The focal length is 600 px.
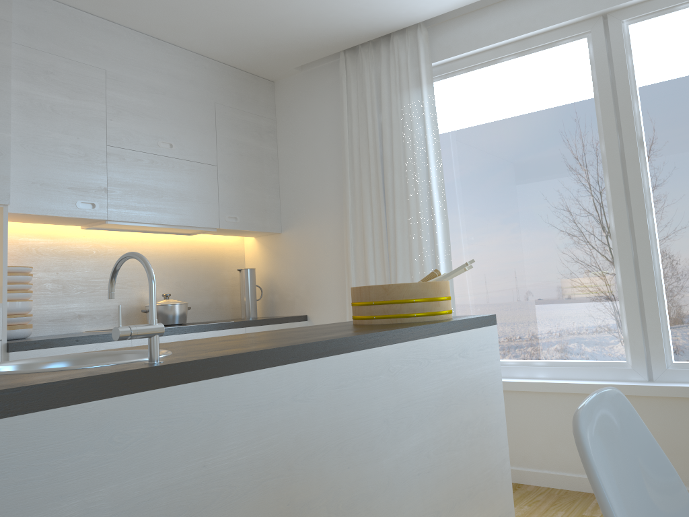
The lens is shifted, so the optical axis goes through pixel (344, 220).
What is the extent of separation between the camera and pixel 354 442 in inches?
58.2

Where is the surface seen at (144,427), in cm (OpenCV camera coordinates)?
(-34, 35, 101)

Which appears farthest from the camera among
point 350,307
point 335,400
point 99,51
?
point 350,307

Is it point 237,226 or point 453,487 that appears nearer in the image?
point 453,487

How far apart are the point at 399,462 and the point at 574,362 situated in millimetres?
1881

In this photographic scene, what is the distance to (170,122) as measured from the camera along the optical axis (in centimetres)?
366

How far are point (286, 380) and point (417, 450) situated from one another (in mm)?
609

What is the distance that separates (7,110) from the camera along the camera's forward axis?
2675 millimetres

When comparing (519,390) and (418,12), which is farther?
(418,12)

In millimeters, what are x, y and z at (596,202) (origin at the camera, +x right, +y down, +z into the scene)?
(1342, -96, 3171)

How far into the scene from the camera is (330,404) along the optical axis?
55.9 inches

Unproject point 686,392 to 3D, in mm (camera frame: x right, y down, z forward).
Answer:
(1579, 790, 2748)

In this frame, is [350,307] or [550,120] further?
[350,307]

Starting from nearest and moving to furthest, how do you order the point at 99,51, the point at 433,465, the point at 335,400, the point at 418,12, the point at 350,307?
1. the point at 335,400
2. the point at 433,465
3. the point at 99,51
4. the point at 418,12
5. the point at 350,307

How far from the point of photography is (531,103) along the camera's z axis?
342 centimetres

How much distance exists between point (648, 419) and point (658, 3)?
2.07m

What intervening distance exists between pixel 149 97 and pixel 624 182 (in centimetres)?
272

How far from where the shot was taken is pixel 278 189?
4.39 metres

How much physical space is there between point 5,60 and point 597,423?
286 centimetres

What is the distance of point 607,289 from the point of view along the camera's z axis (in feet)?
10.2

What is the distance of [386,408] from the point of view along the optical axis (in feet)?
5.28

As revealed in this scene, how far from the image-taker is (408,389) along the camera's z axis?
1715 mm

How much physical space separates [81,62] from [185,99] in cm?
70
